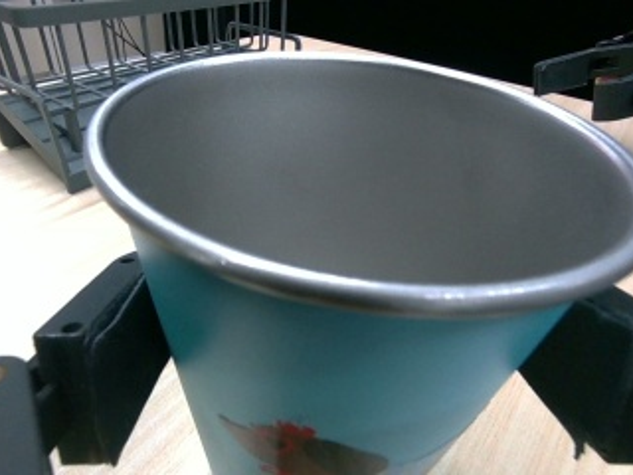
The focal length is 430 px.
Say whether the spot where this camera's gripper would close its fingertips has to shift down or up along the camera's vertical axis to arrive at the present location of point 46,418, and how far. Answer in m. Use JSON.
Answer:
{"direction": "down", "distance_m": 0.019}

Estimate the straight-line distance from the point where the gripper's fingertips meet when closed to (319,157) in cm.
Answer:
2.9

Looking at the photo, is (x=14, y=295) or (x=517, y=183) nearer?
(x=517, y=183)

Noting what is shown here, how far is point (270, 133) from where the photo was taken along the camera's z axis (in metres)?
0.105

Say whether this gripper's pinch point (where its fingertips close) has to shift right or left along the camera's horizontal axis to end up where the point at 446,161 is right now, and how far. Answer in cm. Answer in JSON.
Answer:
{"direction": "right", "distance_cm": 2.5}

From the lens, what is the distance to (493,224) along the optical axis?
94mm

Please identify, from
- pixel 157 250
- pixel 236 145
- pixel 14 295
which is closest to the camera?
pixel 157 250

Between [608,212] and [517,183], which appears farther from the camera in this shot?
[517,183]

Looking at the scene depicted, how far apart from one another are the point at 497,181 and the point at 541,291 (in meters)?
0.054

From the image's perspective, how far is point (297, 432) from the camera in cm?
6.2

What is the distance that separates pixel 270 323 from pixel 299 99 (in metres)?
0.072

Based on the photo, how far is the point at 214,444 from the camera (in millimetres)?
79

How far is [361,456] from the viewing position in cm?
6.5

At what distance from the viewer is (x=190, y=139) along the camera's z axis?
0.296 feet

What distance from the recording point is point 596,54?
317mm

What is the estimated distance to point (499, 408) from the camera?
0.537 ft

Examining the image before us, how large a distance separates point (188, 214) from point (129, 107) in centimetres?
2.7

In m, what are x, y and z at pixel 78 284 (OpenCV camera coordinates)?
(-0.112, 0.022, 0.197)

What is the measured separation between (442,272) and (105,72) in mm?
329

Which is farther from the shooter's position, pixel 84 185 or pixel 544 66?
pixel 544 66

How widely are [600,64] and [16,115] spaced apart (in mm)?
407

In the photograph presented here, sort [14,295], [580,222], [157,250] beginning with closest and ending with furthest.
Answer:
[157,250], [580,222], [14,295]

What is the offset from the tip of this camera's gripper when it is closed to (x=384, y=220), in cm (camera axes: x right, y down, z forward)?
(1.3, -1.2, 0.5)

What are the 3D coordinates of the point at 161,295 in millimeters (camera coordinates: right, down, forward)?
(-22, 8, 60)

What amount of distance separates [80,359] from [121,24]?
73.74 inches

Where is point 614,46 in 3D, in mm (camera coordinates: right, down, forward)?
(215, -138, 317)

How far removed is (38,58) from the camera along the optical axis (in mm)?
1454
